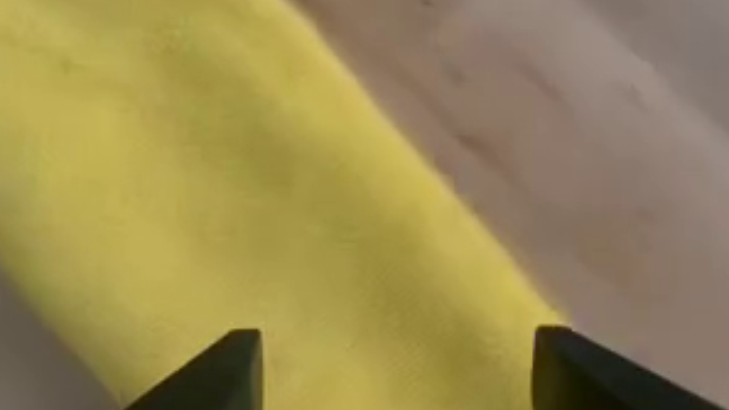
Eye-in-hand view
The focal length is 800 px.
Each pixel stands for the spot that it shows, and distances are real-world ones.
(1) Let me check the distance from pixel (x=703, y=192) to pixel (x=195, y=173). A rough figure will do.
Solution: It comes to 5 in.
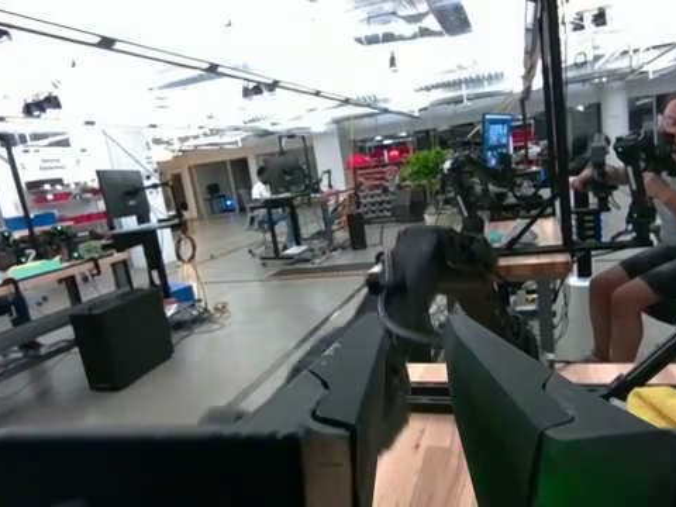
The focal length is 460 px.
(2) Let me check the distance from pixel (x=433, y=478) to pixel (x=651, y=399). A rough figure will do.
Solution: It comes to 13 in.
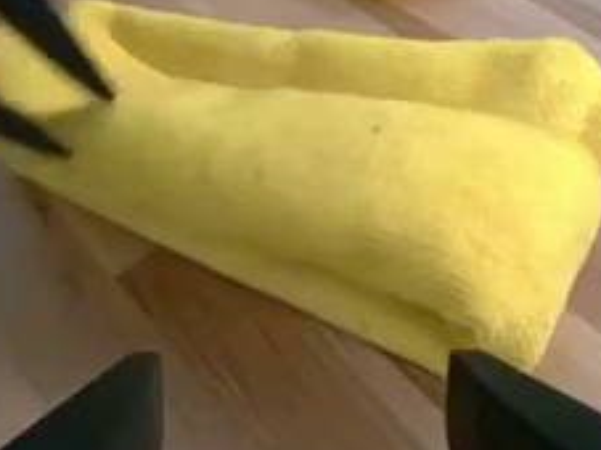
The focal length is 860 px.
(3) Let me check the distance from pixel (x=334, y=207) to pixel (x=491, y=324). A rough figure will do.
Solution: It comes to 2 in.
